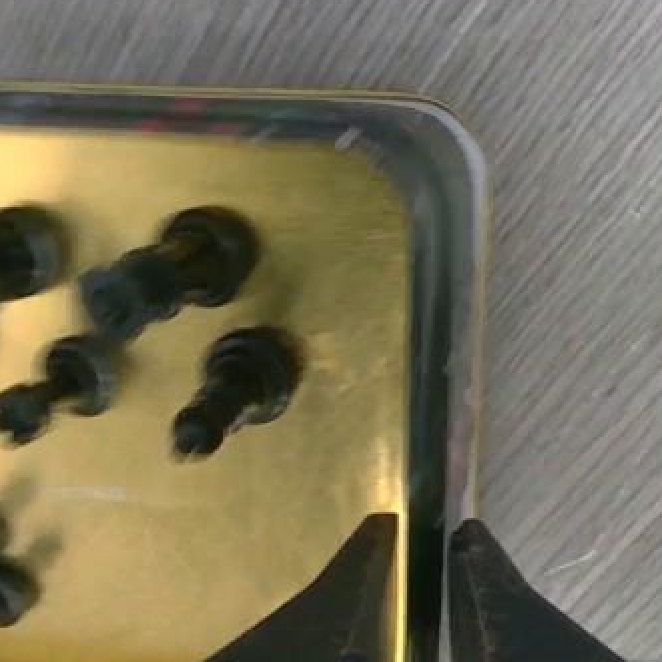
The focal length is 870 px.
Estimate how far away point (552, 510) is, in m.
0.188
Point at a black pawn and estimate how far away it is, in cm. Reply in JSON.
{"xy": [243, 396], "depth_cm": 16.6}
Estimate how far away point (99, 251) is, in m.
0.173
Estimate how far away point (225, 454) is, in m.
0.188
